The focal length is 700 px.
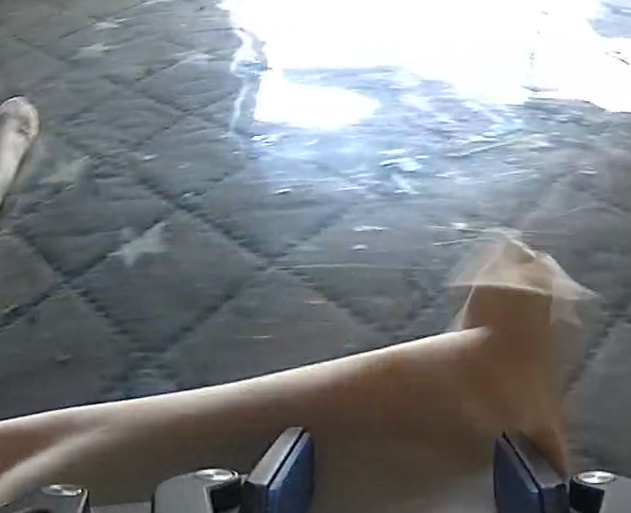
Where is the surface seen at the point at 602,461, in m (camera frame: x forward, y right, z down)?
(0.168, 0.075, 0.055)

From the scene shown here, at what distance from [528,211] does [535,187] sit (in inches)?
0.66

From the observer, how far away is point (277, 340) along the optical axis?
0.212 m

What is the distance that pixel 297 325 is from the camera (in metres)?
0.216

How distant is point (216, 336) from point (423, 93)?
17.6 centimetres

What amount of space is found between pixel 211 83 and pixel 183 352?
0.614 feet

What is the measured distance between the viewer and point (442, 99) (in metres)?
0.325

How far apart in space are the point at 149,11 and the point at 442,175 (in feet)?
0.914

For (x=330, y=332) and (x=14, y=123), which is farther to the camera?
(x=14, y=123)

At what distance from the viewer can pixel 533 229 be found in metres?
0.245

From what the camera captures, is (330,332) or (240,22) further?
(240,22)

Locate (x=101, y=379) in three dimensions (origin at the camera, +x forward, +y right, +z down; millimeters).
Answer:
(203, -66, 37)

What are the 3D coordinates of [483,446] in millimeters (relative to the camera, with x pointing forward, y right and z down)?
(145, 36, 41)

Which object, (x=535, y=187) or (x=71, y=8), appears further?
(x=71, y=8)

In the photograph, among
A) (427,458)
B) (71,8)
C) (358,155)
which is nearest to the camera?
(427,458)

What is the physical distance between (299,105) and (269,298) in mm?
131

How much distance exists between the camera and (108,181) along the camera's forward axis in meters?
0.289

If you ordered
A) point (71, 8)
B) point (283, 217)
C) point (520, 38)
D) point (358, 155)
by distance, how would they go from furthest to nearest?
point (71, 8) > point (520, 38) > point (358, 155) > point (283, 217)

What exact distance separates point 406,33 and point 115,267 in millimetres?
236

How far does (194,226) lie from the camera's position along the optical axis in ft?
0.851

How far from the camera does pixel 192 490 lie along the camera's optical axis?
0.302 ft

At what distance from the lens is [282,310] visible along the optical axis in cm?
22.1

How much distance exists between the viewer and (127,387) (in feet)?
0.658
